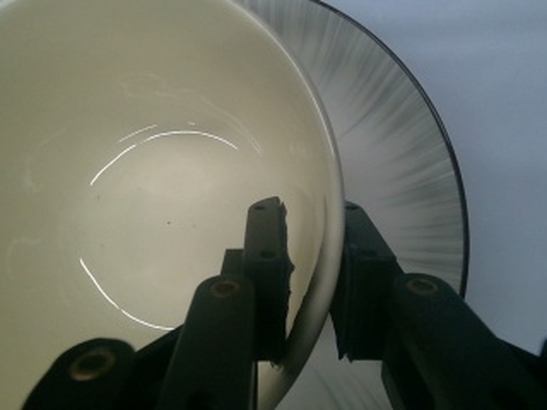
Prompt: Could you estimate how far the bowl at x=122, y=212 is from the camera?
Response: The depth of the bowl at x=122, y=212 is 14.9 cm.

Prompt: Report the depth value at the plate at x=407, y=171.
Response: The depth at the plate at x=407, y=171 is 12.5 cm.

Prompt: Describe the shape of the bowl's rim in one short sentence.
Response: The bowl's rim is round.

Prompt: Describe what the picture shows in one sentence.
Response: A dark gripper holds the rim of a glossy cream bowl, with a dark-edged plate beneath it on a pale surface.

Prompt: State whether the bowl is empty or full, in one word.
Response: Empty

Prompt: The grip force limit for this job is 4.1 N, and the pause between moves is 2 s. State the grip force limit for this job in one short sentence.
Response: The grip force limit is 4.1 N.

